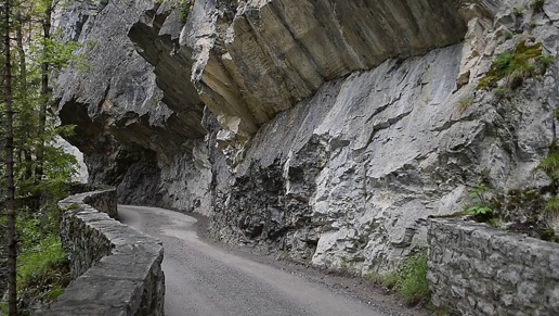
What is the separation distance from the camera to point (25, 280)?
9.63m

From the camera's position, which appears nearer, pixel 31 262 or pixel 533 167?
pixel 533 167

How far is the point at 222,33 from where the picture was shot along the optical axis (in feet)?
50.0

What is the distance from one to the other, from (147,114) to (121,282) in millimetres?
24481

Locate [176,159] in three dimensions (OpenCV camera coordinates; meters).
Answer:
(-6.81, 0.07, 28.97)

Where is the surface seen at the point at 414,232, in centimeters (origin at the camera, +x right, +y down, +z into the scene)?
(245, 136, 797)

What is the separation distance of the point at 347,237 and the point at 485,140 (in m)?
3.45

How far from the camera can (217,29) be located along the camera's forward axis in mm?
15463

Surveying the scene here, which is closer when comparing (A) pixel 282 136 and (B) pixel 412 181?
(B) pixel 412 181

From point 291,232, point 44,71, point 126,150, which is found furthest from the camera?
point 126,150

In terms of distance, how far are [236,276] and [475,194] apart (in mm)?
4783

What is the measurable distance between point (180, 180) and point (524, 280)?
2517 centimetres

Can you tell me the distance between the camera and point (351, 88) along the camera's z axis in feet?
38.4

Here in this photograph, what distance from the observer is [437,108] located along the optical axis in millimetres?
8950

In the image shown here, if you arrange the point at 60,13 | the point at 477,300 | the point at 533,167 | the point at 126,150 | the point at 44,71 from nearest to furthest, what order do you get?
the point at 477,300, the point at 533,167, the point at 44,71, the point at 126,150, the point at 60,13

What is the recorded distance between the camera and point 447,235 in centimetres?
647

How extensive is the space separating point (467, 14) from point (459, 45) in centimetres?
64

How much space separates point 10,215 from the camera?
23.0 feet

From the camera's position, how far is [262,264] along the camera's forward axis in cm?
1062

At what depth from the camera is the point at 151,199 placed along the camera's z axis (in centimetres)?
3087

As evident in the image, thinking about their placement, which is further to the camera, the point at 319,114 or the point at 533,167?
the point at 319,114

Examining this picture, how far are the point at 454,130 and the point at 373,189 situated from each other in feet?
6.78

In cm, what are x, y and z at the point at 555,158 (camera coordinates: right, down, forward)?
(459, 0, 734)
